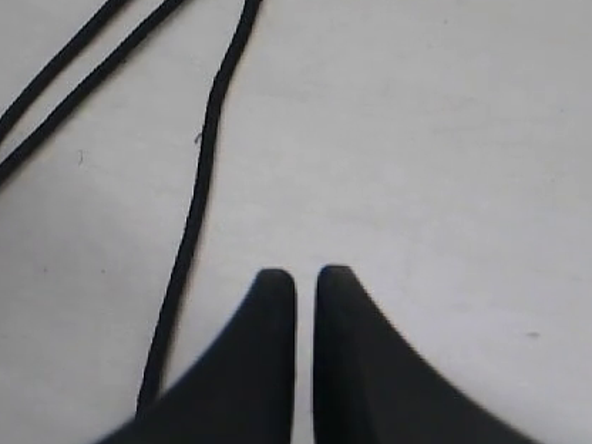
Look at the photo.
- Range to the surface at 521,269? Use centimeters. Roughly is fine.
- about 28 cm
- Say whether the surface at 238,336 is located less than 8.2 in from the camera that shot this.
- yes
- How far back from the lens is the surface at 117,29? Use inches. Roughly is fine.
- about 13 in
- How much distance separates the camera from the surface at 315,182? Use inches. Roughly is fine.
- about 12 in
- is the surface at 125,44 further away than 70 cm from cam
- no
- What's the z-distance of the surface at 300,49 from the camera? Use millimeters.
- about 319 mm
